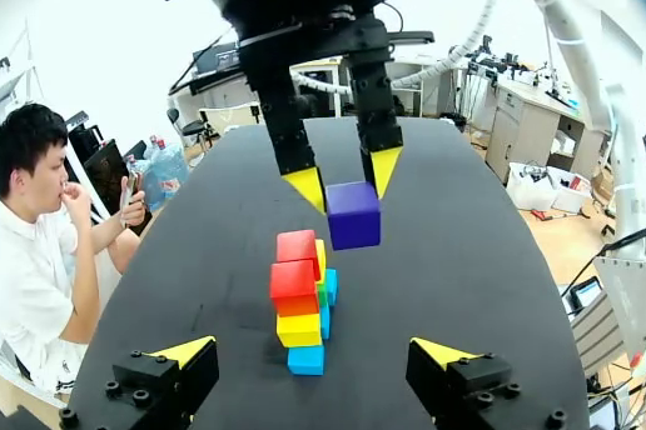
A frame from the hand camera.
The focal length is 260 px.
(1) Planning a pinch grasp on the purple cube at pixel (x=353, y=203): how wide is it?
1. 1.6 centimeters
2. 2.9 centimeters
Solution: 2
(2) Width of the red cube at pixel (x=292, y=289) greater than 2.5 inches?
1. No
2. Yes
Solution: 1
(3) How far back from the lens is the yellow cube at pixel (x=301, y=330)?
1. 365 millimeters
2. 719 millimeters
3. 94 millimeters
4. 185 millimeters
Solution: 4
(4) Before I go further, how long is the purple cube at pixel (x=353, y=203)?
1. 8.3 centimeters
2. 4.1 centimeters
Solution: 2
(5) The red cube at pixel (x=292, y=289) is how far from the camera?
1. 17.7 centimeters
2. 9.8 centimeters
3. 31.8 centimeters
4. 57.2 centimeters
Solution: 1
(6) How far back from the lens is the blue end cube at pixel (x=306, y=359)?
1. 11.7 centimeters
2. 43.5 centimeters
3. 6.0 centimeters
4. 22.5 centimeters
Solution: 4
